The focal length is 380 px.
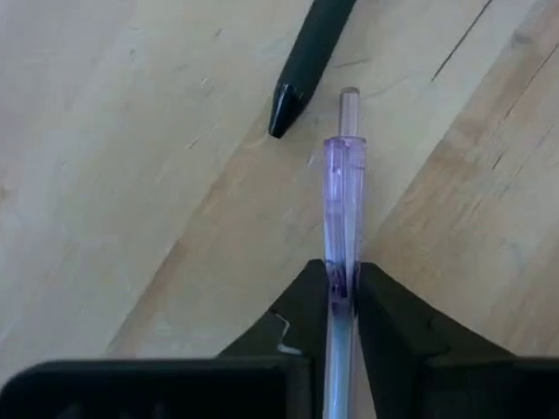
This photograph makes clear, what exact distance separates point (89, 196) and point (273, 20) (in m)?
0.06

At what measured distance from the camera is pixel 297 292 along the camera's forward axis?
8.3cm

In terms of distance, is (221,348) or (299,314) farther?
(221,348)

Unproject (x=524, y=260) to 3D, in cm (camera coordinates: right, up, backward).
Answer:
(6.4, -1.3, -9.3)

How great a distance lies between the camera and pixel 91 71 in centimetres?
8.9

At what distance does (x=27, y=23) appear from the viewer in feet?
0.29

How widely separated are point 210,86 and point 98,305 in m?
0.06

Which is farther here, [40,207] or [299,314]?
[40,207]

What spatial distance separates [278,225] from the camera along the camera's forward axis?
90 millimetres

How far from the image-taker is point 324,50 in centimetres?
8.5

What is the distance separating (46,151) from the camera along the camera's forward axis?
92 mm

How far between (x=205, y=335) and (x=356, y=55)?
0.08 m

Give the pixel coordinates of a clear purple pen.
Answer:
(341, 198)

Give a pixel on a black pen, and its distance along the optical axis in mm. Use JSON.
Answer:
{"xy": [306, 63], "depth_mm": 85}

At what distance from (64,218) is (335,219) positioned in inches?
2.57

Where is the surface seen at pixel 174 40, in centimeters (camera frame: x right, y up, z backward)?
(-2.4, 3.8, -8.7)

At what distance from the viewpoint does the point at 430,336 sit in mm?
62

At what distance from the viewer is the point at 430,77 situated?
0.285 ft
